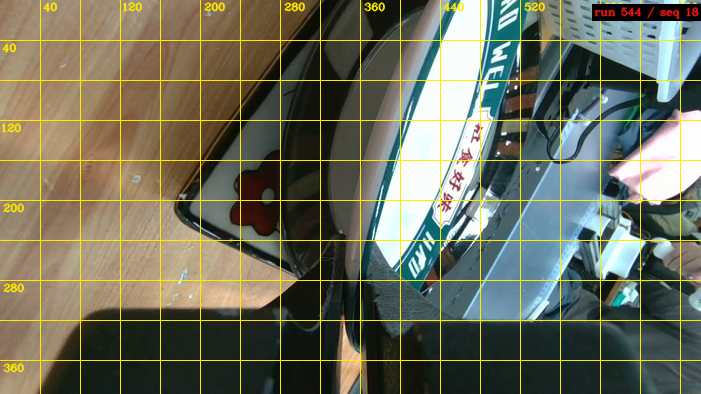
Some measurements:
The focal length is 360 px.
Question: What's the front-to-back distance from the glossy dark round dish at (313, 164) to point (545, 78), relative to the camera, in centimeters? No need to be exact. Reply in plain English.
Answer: Roughly 20 cm farther from the camera.

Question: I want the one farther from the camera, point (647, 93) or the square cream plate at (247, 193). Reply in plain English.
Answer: My answer is point (647, 93).

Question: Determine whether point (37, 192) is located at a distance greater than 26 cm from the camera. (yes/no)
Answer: No

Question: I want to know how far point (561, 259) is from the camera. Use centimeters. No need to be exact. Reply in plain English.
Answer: It's roughly 73 cm from the lens.

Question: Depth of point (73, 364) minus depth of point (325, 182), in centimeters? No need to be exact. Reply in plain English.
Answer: Around -13 cm, I think.

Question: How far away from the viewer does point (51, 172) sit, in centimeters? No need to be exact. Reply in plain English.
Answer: It's 12 cm away.

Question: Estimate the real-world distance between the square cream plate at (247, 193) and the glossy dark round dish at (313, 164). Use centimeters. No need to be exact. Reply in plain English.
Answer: Best guess: 3 cm.

